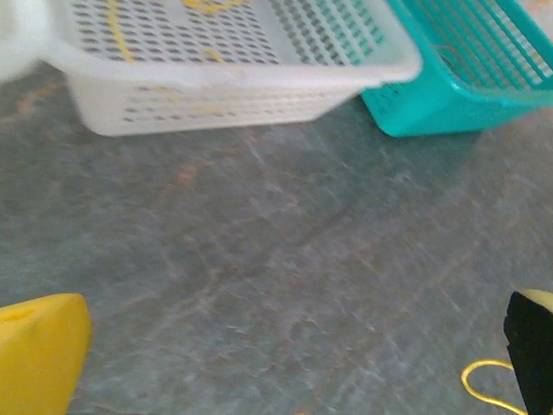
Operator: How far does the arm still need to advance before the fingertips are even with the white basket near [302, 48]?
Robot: Approximately 33.5 centimeters.
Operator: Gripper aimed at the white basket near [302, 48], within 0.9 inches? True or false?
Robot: True.
